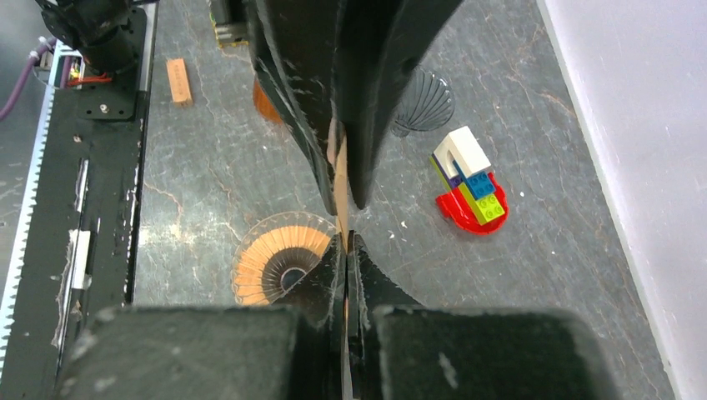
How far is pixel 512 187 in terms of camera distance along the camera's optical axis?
56.5 centimetres

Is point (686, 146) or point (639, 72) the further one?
point (639, 72)

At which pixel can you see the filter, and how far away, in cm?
(339, 179), 15.2 cm

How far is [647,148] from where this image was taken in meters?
0.546

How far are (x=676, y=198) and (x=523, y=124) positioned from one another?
236 millimetres

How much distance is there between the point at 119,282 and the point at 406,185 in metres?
0.396

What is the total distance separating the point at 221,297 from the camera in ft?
1.460

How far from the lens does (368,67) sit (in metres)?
0.111

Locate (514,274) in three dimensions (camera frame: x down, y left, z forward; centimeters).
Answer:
(10.6, -23.5, 51.7)

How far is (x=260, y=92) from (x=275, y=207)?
166 millimetres

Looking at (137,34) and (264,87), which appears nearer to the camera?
(264,87)

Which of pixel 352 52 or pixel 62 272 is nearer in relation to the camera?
pixel 352 52

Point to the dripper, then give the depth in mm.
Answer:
[271, 258], 327 mm

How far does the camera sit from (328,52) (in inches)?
4.22

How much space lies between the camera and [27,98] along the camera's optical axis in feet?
1.596

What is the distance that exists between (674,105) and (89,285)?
811mm

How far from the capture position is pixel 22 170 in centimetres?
45.5

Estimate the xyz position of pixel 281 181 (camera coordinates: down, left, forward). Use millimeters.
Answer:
(-28, 99, 508)

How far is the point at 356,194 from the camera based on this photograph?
0.563 feet
